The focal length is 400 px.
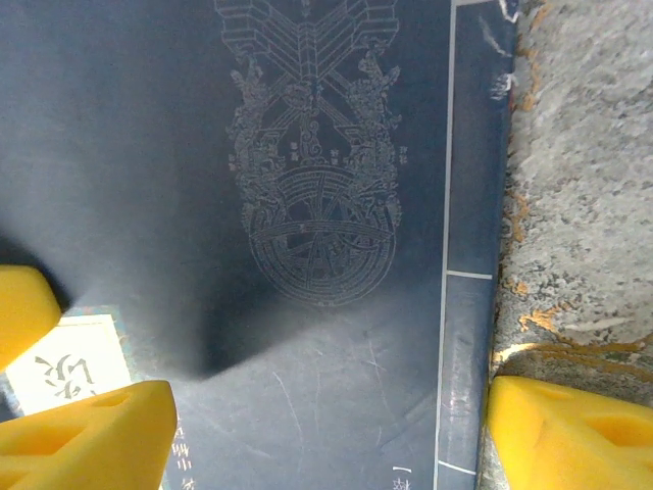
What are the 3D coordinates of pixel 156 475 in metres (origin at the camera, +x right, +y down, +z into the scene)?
(-0.037, 0.050, 0.086)

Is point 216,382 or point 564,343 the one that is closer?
point 564,343

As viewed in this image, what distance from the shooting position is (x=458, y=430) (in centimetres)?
9.7

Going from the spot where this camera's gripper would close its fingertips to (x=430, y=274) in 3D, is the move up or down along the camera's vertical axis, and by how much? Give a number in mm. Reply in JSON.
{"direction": "up", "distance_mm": 29}

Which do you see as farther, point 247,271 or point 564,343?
point 247,271

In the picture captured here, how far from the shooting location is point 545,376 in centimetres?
8.5

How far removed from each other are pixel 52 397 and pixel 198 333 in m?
0.06

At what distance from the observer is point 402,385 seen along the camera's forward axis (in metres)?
0.10

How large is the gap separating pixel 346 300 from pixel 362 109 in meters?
0.04

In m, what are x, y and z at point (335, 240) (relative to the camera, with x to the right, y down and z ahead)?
(0.002, -0.001, 0.093)

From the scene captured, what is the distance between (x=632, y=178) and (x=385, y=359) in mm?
63

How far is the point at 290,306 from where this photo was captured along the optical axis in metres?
0.10

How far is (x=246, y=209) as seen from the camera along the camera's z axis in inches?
3.81

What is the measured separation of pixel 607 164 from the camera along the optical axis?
0.229ft

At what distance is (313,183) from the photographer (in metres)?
0.09

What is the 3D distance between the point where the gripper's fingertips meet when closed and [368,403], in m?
0.02

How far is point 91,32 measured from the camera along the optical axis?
9.1 centimetres

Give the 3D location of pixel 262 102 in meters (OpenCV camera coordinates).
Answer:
(-0.015, -0.032, 0.088)

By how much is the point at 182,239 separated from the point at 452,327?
0.231 ft

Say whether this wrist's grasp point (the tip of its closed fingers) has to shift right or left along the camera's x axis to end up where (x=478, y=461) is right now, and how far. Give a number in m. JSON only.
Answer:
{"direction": "right", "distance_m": 0.036}

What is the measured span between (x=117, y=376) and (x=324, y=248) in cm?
7.9

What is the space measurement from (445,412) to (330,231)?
0.173 feet

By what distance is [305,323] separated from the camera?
0.334 feet

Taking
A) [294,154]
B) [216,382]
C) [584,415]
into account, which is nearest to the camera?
[584,415]

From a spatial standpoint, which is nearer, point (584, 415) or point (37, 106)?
point (584, 415)

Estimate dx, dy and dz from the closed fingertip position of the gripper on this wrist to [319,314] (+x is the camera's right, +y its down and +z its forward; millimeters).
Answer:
(-3, -18, 7)

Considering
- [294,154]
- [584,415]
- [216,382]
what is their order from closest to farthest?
[584,415] → [294,154] → [216,382]
